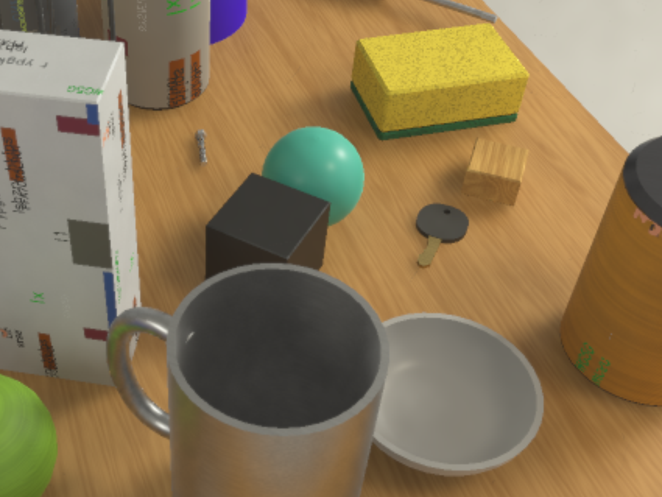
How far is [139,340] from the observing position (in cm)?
48.3

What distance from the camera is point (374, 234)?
55.3 cm

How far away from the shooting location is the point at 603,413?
481mm

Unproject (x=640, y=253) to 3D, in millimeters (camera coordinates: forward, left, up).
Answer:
(432, -127, -2)

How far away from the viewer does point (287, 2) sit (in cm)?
71.7

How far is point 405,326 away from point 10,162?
0.206m

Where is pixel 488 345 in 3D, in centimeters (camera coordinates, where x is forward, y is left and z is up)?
(47.9, -7.3, -4.6)

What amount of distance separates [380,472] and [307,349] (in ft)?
0.259

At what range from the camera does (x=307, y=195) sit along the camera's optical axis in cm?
50.1

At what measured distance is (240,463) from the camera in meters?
0.333

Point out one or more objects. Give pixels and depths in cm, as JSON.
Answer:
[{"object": "bowl", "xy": [455, 396], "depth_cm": 47.4}, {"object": "block", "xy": [494, 172], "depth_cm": 57.1}, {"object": "ball", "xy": [318, 167], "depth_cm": 51.2}, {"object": "key", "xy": [440, 229], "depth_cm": 55.6}]

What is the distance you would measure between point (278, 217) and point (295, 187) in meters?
0.032

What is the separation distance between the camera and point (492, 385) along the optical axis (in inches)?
18.73

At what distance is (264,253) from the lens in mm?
474
